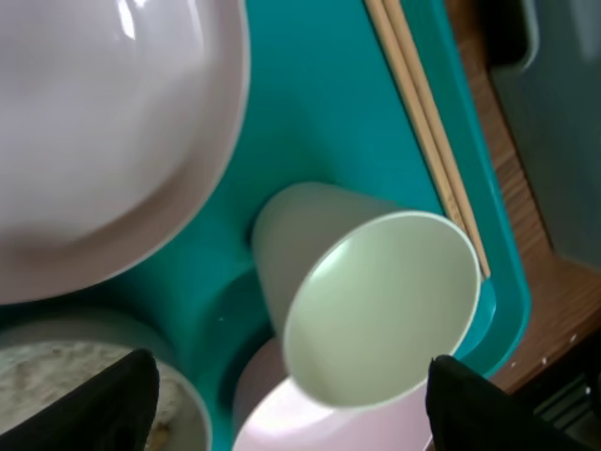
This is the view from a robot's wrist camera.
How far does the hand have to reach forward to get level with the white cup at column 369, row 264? 9.5 centimeters
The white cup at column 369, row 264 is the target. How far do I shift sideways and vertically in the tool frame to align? 3.7 centimeters right and 2.9 centimeters down
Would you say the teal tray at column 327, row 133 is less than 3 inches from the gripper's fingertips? nope
